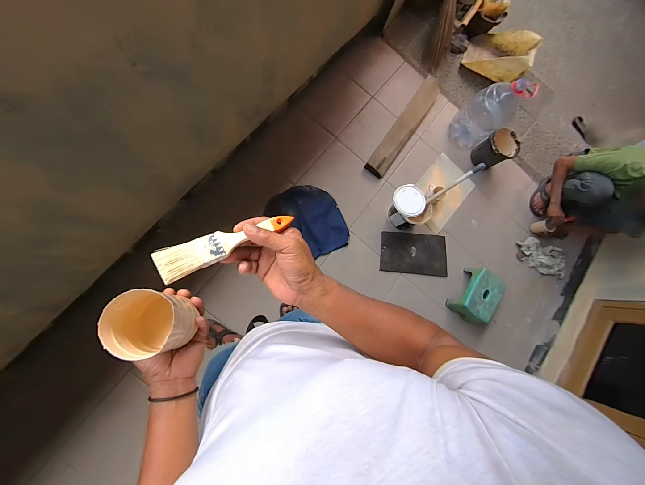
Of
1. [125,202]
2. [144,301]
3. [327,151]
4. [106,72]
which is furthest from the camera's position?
[327,151]

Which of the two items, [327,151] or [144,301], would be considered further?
[327,151]

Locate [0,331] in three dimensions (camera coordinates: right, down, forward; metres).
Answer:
(-1.094, 0.301, 0.944)

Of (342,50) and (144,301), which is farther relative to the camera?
(342,50)

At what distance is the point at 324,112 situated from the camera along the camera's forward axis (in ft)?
5.49

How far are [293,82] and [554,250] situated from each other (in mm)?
1891

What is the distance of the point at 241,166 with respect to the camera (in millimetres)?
1514

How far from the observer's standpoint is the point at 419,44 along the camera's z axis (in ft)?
5.88

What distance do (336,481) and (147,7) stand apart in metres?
0.89

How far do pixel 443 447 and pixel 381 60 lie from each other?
2.11m

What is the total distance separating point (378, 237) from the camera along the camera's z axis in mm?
1578

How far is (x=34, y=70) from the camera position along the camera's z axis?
49.8 centimetres

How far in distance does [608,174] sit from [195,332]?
6.517ft

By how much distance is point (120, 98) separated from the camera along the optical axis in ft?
2.30

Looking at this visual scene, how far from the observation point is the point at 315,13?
1.19 metres

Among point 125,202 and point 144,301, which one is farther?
point 125,202

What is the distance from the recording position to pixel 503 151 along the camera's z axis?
1660mm

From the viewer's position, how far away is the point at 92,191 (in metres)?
0.88

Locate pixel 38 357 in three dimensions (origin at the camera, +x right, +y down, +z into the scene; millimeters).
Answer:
(-1129, 456, 1107)

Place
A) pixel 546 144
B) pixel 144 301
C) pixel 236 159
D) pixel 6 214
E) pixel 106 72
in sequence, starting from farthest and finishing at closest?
pixel 546 144
pixel 236 159
pixel 6 214
pixel 106 72
pixel 144 301

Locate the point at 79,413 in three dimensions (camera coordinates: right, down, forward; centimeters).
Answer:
(-105.8, 74.1, 121.0)

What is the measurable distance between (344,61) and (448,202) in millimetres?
1080

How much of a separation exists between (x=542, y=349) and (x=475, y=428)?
74.46 inches
